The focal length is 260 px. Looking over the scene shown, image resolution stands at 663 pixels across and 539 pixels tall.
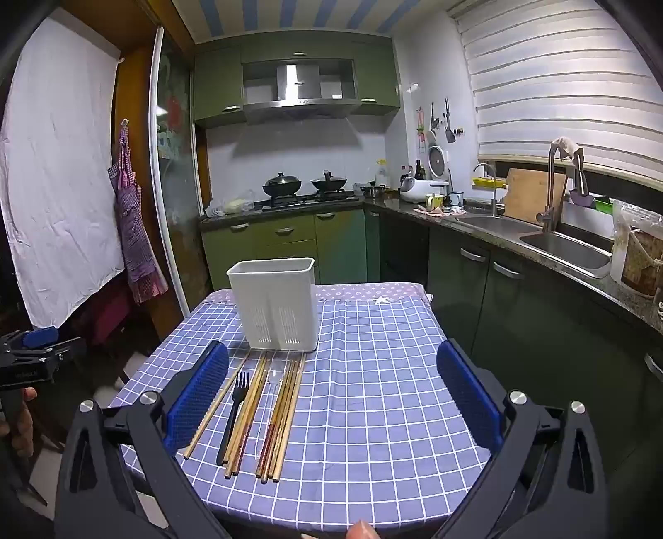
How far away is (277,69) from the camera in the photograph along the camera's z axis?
63.82 inches

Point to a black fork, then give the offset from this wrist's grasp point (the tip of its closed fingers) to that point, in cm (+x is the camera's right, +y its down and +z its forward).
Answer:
[234,411], offset (-14.1, 16.6, 19.1)

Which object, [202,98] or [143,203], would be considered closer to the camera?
[143,203]

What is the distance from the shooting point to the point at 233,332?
0.521m

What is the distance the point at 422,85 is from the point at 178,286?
2.315 m

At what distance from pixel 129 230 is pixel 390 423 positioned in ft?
4.721

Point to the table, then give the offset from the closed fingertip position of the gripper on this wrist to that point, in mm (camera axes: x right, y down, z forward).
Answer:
(373, 394), offset (65, 140, 212)

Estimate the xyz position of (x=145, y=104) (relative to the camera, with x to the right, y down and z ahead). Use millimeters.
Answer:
(-1026, -947, 907)

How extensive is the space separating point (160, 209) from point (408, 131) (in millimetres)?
1966

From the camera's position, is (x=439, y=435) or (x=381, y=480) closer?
(x=381, y=480)

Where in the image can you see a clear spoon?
[272,394]

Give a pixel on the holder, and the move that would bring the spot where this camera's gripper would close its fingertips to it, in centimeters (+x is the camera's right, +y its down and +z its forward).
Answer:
[275,304], offset (-8.9, 1.5, 28.7)

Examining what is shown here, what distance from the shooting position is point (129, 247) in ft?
3.549

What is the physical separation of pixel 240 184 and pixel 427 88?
184.6 cm

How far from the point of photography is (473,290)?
870mm

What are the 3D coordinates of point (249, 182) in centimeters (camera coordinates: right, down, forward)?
(-73.1, -84.2, 217.7)

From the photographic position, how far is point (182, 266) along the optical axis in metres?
1.397

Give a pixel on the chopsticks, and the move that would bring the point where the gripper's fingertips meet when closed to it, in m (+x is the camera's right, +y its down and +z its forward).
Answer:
[286, 414], offset (-0.060, 0.160, 0.185)

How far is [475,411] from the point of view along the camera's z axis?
0.219 feet

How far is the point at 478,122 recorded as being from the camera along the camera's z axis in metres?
1.254

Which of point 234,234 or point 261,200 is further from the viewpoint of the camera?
point 261,200

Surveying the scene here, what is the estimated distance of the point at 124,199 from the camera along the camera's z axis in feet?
3.157
